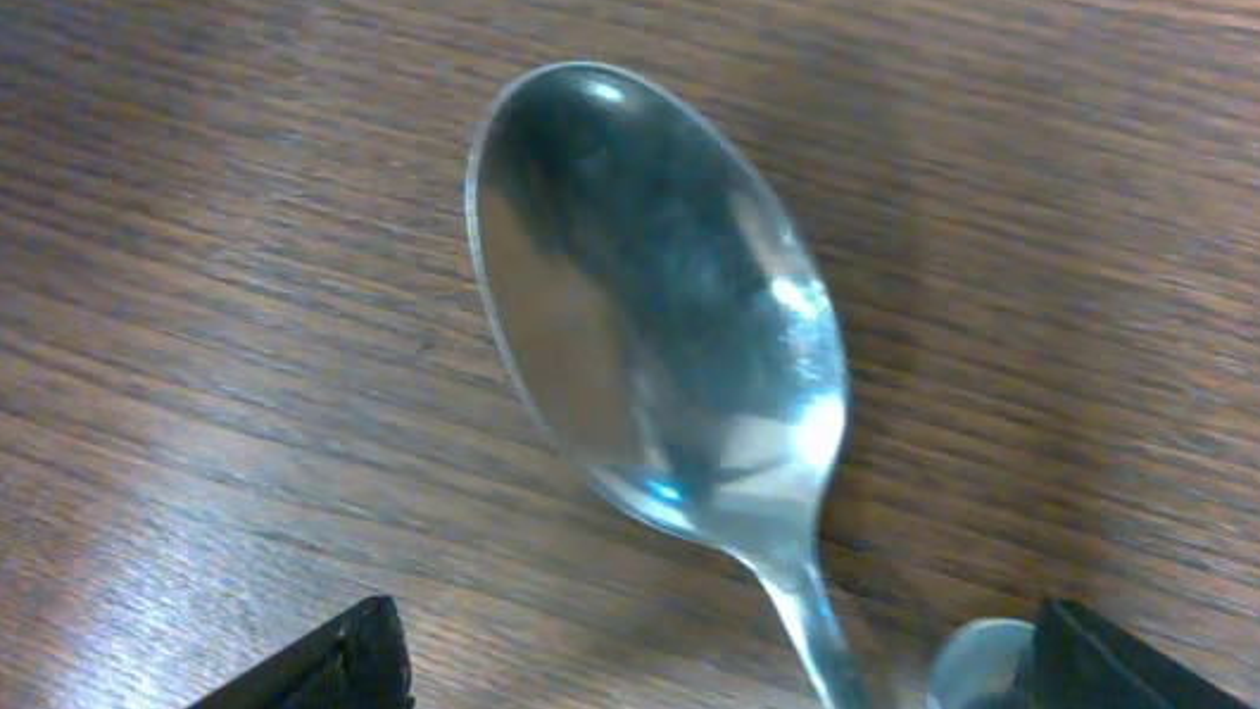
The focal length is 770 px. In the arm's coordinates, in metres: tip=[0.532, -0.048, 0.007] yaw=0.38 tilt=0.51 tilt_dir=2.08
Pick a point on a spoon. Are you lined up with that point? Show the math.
Spoon: at (650, 279)
Where the gripper would land: (718, 614)
Offset right in the image ≈ -0.010 m
Offset up in the image ≈ 0.046 m
Image right, in the arm's axes = (cos(yaw), sin(yaw)) = (cos(0.38), sin(0.38)) = (0.929, 0.371)
Image up, in the arm's axes = (-sin(yaw), cos(yaw)) = (-0.371, 0.929)
Move = offset right * image right + offset up * image up = -0.010 * (0.929, 0.371) + 0.046 * (-0.371, 0.929) = (-0.026, 0.039) m
Target = tip + move = (0.532, -0.048) + (-0.026, 0.039) = (0.506, -0.009) m
Length of the move = sqrt((-0.026)^2 + 0.039^2) = 0.047 m
Lined up (within 0.02 m)? 0.047 >= 0.02, so no
